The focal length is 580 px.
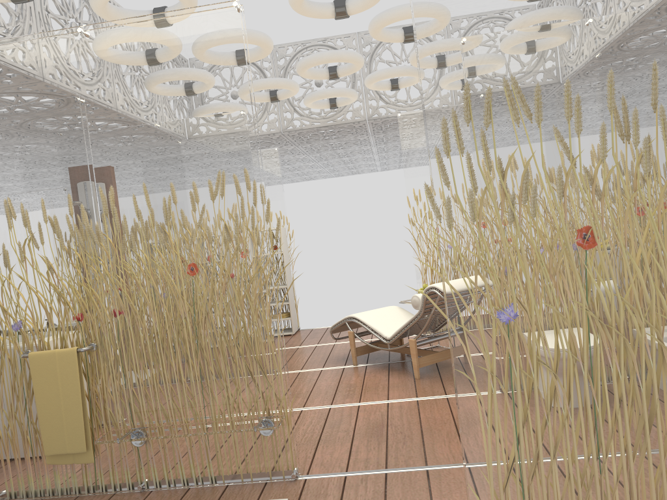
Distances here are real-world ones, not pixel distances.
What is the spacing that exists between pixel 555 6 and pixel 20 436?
3.42 meters

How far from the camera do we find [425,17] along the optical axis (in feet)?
5.75

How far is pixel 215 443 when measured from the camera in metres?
3.18

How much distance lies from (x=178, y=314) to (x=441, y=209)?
1.90 metres

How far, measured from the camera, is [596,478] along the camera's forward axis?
5.77ft

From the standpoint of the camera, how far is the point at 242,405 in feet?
10.4

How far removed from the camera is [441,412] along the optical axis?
3.98 m

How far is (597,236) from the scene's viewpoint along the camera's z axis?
5.67 feet

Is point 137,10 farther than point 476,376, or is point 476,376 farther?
point 137,10

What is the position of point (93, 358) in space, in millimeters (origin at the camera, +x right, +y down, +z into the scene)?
(-1343, 607, 3233)

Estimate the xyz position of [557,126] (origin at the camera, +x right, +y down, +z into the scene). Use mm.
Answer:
(671, -369, 1727)

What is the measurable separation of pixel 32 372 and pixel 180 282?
3.16 ft

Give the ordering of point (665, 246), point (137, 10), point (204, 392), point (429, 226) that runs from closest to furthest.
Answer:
point (665, 246) → point (204, 392) → point (137, 10) → point (429, 226)

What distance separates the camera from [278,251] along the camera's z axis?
818cm

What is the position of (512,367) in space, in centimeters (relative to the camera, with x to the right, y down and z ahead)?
(55, 36, 177)

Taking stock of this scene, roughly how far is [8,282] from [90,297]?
492mm

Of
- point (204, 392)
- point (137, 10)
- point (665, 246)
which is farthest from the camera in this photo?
point (137, 10)

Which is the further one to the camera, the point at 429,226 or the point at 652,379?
the point at 429,226

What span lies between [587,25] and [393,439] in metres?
2.65

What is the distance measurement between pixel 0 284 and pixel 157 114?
4.33 feet

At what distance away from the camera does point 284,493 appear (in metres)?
3.01

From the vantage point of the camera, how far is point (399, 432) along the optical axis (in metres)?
3.69
